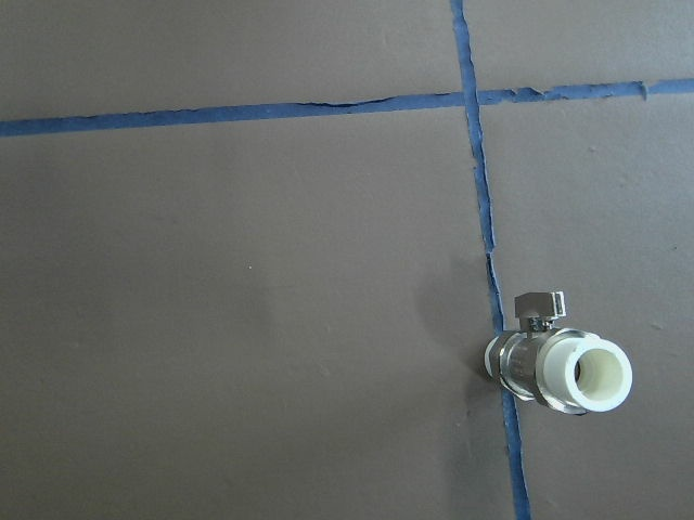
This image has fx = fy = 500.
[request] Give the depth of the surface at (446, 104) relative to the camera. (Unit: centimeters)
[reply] About 33.8 cm.
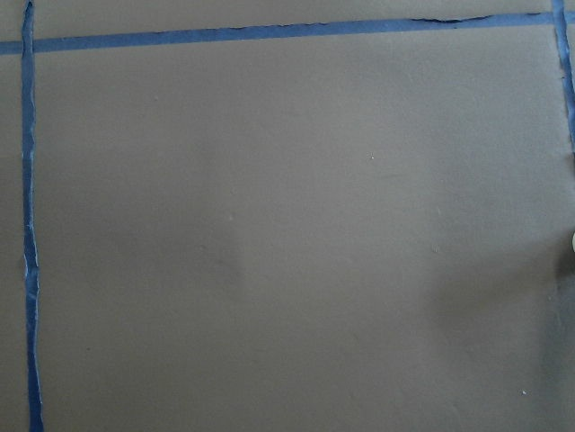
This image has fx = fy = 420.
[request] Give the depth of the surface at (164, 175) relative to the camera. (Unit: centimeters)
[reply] About 30.2 cm.
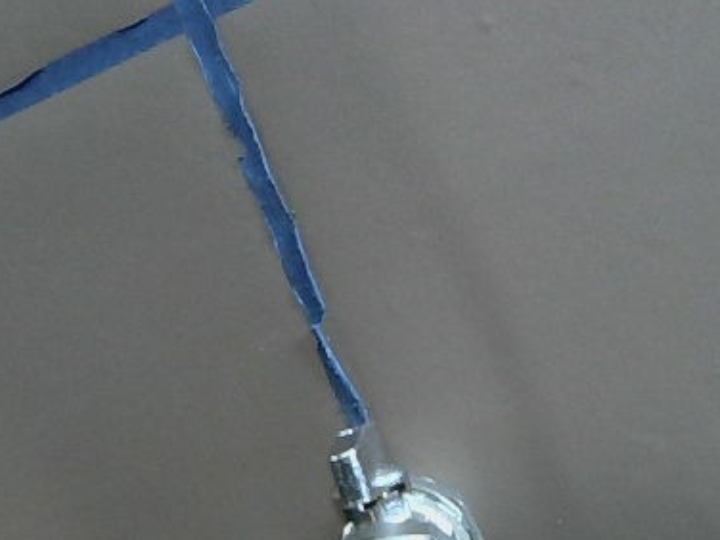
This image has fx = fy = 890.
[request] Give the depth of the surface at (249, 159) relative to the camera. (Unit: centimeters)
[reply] About 27.8 cm.
